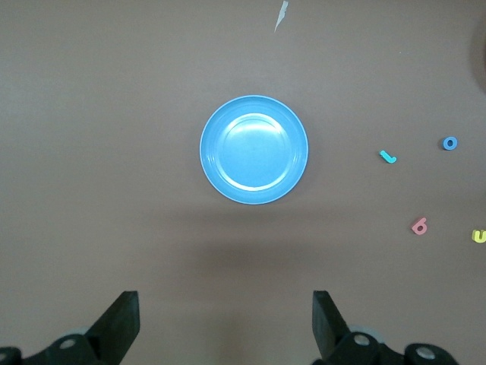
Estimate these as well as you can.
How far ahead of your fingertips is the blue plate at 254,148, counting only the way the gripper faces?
About 398 millimeters.
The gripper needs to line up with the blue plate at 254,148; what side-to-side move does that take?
Probably 26 millimeters to the right.
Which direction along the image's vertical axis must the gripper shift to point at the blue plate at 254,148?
Head up to aim at the blue plate at 254,148.
